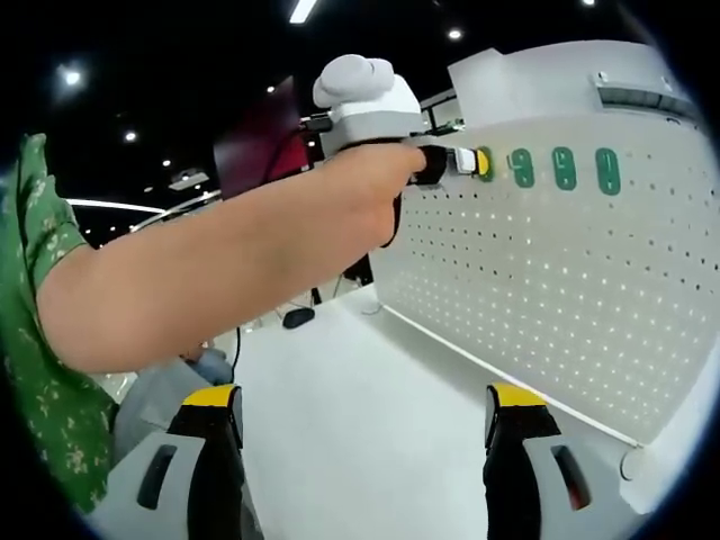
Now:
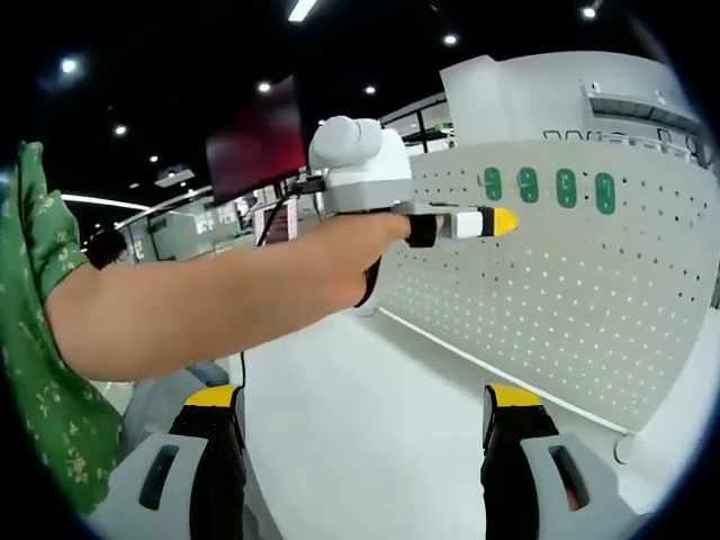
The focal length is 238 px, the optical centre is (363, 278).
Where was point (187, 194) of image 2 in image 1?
[202, 196]
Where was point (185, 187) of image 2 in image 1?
[199, 189]
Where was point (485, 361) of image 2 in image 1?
[488, 362]
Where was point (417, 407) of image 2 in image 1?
[412, 409]
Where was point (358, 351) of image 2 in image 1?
[358, 349]
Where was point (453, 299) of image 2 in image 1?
[453, 295]
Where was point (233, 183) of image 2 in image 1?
[241, 182]
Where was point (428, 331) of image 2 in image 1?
[430, 329]
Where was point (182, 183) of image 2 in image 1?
[197, 186]
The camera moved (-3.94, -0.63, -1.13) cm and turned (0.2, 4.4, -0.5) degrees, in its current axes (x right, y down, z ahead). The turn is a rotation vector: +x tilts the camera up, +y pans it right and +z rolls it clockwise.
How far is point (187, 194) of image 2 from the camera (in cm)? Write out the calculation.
Match in image 1: (202, 196)
Lens distortion: too large to triangulate
Estimated depth ≈ 416.0 cm
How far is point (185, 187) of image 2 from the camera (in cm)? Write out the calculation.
Match in image 1: (199, 189)
Lens distortion: too large to triangulate
Estimated depth ≈ 413.0 cm
